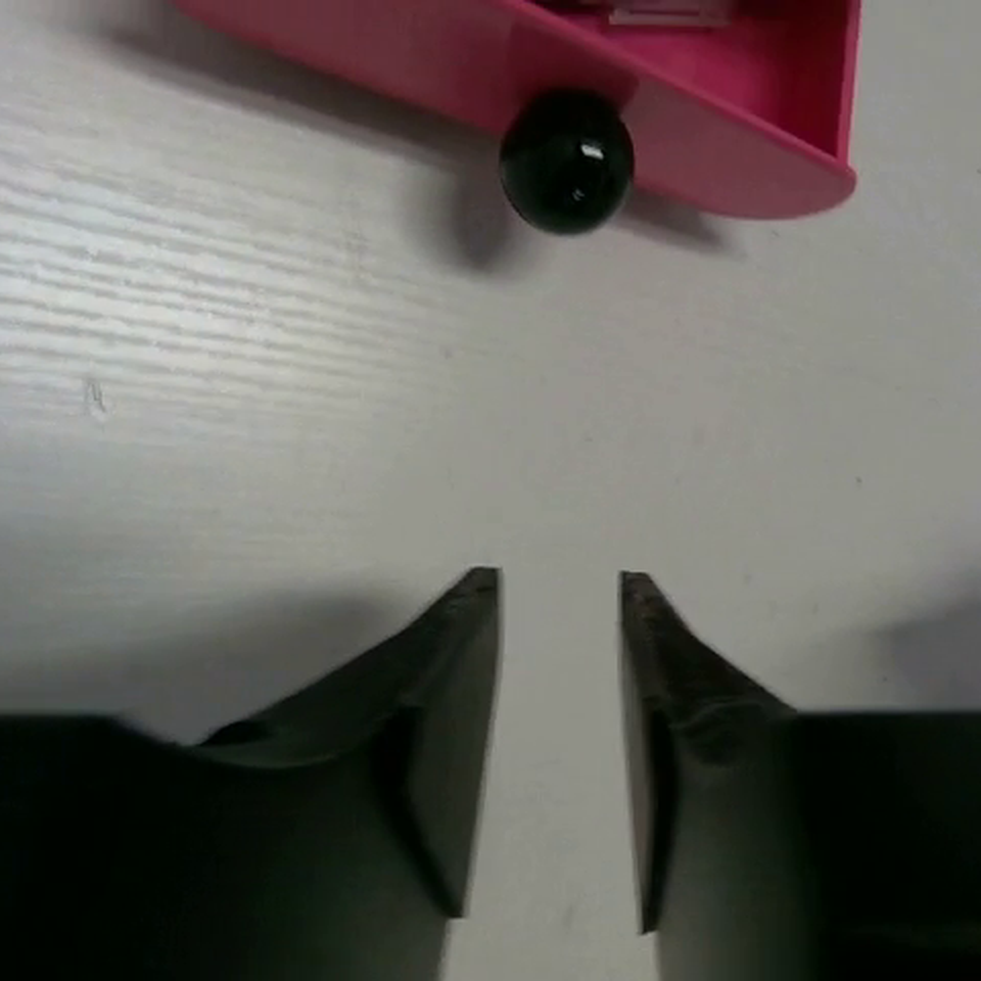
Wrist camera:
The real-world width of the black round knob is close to 2.9 cm.
